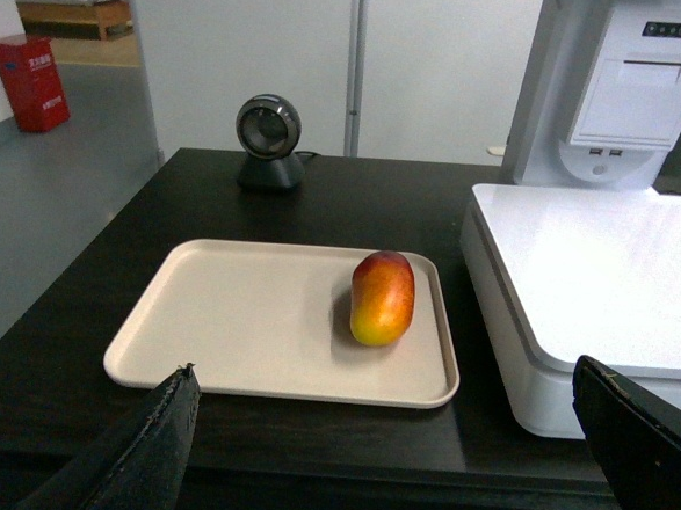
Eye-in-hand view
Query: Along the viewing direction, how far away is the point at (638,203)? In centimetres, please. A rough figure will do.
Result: Approximately 51 cm.
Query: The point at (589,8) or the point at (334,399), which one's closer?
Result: The point at (334,399).
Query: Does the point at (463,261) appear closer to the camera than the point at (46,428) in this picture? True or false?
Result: False.
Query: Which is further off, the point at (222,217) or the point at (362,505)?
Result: The point at (222,217).
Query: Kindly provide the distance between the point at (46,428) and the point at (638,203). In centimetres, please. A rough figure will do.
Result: Approximately 61 cm.
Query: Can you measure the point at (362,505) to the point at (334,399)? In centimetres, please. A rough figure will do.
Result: Approximately 8 cm.
